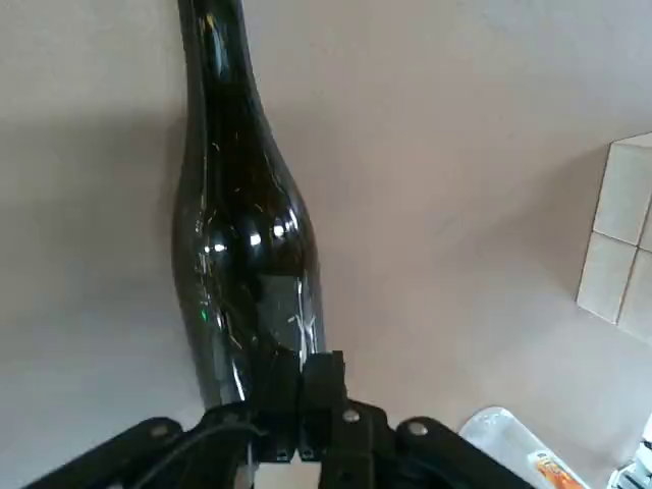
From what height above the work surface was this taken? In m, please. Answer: approx. 0.257 m
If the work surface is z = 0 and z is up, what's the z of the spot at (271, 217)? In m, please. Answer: approx. 0.062 m
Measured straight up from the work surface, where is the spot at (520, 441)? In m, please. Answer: approx. 0.051 m
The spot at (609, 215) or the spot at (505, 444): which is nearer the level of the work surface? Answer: the spot at (609, 215)
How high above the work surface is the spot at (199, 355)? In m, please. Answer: approx. 0.060 m
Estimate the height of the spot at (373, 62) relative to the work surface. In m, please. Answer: approx. 0.000 m
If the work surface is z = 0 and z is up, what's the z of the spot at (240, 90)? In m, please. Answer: approx. 0.041 m
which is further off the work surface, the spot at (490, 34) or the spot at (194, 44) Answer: the spot at (194, 44)
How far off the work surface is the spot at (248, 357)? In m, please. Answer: approx. 0.080 m
